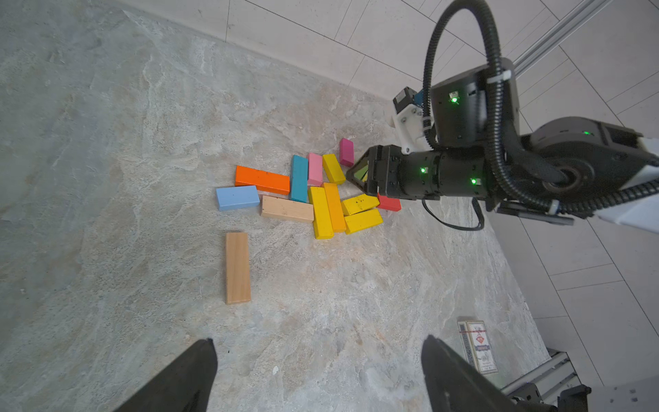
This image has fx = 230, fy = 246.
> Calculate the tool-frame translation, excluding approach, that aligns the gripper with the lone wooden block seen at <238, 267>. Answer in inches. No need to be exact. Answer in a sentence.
To line the gripper up with the lone wooden block seen at <238, 267> in its own frame, it should move 4 inches to the left and 4 inches down.
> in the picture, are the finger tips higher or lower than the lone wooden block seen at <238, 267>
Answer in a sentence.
The finger tips are lower in the picture.
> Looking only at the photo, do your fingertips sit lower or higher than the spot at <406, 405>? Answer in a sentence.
In the photo, the fingertips appear higher than the spot at <406, 405>.
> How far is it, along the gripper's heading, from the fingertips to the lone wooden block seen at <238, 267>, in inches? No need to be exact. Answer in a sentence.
Counting only the direction the gripper points, the lone wooden block seen at <238, 267> is ahead of the jaw tips by 7 inches.
